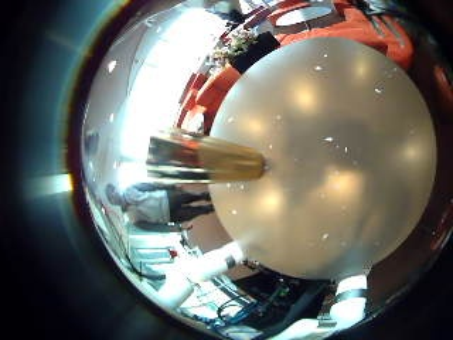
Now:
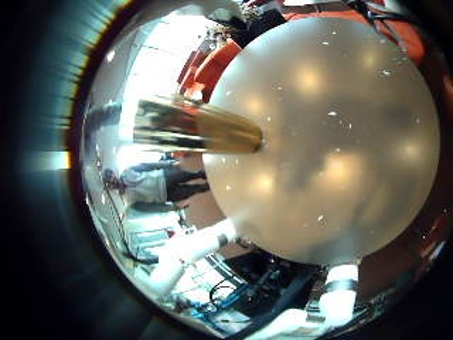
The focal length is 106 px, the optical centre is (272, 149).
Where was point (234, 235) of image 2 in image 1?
[241, 257]
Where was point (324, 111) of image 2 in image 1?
[322, 135]
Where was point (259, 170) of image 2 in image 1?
[263, 195]
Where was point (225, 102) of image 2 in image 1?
[227, 128]
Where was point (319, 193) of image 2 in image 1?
[322, 214]
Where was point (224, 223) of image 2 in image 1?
[231, 245]
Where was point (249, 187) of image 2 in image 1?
[254, 211]
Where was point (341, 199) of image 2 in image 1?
[344, 217]
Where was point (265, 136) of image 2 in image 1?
[267, 163]
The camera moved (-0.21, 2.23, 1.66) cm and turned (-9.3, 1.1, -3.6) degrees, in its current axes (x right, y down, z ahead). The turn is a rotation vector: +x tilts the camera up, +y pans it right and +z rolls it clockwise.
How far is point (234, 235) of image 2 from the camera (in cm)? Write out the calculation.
In image 1: (241, 257)
Lens distortion: too large to triangulate
Estimated depth: about 34.6 cm
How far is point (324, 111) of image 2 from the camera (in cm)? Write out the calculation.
In image 1: (322, 135)
Lens distortion: too large to triangulate
Estimated depth: about 21.3 cm
